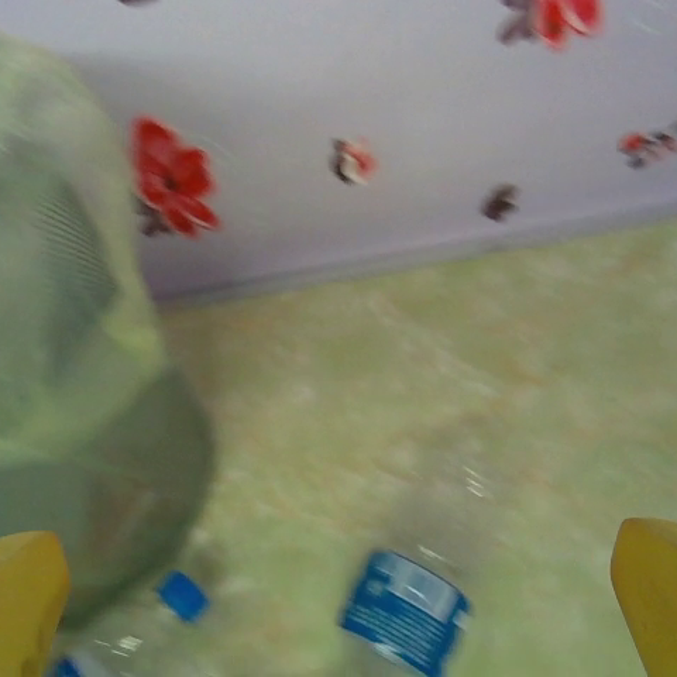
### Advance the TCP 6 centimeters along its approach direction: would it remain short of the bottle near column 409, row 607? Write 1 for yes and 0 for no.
1

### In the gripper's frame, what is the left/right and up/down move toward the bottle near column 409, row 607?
Move 41 millimeters right and 170 millimeters down.

